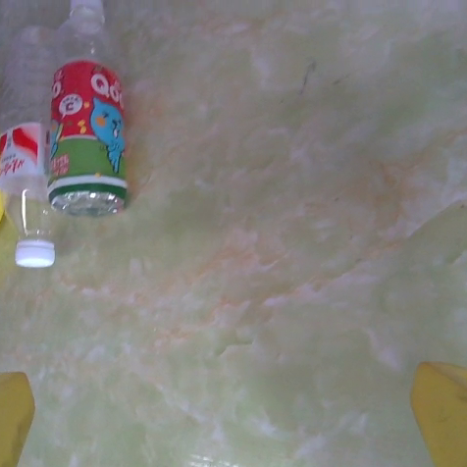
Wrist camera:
[request] Compared with the white cap at (32, 254), does the bottle at (87, 166) have more room between it and the photo's bottom edge?
A. yes
B. no
[reply] A
[request] The bottle at (87, 166) would end up on which side, left or right, if the picture were turned through 180°?
A. left
B. right
[reply] B
[request] Which half of the photo would you search to find the bottle at (87, 166), left or right?
A. right
B. left
[reply] B
